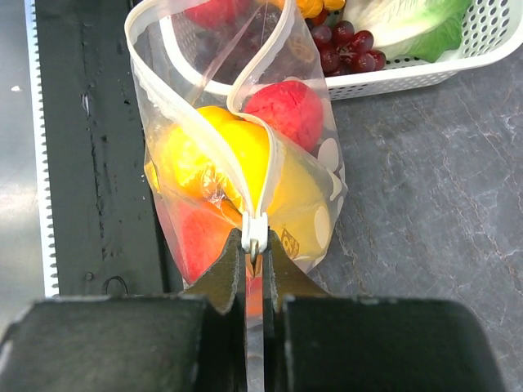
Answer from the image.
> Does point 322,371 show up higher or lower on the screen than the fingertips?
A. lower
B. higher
A.
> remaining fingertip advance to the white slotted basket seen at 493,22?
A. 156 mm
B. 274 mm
B.
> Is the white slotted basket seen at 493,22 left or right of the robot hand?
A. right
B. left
A.
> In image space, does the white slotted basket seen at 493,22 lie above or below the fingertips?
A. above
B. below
A.
